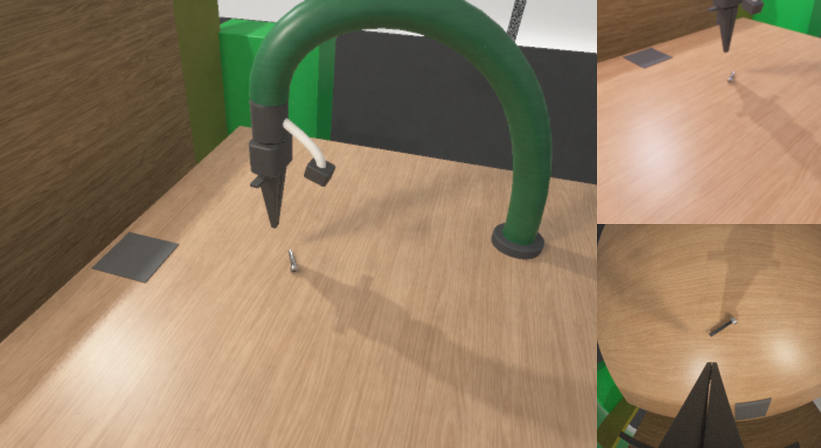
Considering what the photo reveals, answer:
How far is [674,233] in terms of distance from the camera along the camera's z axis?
141 mm

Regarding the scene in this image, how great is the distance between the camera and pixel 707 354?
211 mm

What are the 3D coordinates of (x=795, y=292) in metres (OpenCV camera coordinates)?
(0.169, -0.088, 0.149)

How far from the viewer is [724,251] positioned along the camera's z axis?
14.7 cm

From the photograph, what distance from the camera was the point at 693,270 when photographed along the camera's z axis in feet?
0.54

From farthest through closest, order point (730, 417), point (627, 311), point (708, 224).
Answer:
1. point (627, 311)
2. point (708, 224)
3. point (730, 417)

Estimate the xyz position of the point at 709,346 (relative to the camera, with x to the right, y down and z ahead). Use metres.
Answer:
(0.001, 0.020, 0.205)

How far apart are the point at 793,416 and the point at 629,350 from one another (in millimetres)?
770

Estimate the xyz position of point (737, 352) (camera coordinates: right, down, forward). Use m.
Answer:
(0.056, 0.032, 0.202)

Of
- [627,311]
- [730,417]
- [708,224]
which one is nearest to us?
[730,417]

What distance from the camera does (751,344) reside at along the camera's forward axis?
0.19 metres

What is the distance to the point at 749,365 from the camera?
20.8 cm

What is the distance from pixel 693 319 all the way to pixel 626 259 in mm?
255

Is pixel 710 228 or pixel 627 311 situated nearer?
pixel 710 228

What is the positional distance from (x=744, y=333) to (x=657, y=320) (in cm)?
17.8

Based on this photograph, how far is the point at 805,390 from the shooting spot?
218 millimetres

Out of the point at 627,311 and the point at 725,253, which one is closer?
the point at 725,253

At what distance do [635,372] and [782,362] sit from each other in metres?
0.41

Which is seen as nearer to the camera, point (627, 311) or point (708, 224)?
point (708, 224)

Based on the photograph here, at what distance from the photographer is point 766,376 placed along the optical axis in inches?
8.33

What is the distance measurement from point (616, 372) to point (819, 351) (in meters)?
0.69

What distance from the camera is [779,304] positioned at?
0.16 m

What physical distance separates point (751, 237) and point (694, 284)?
149mm
